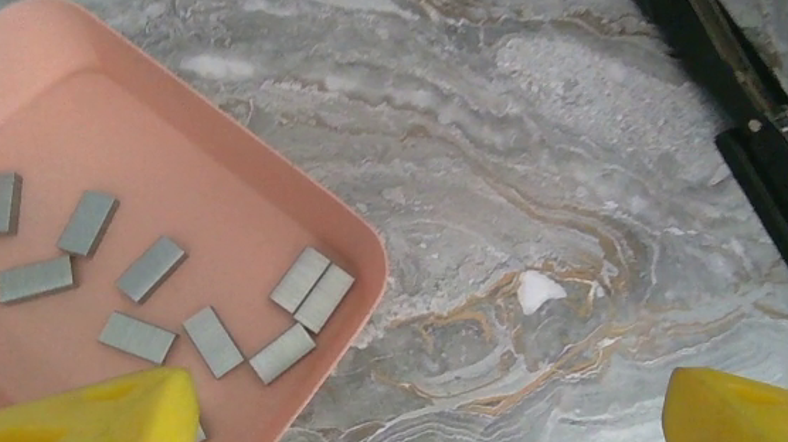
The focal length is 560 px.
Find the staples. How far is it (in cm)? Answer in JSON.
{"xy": [149, 269], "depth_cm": 22.0}
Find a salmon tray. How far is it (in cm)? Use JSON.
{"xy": [132, 133], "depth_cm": 24.2}
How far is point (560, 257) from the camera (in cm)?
25.2
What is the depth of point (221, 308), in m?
0.224
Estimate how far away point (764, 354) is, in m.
0.250
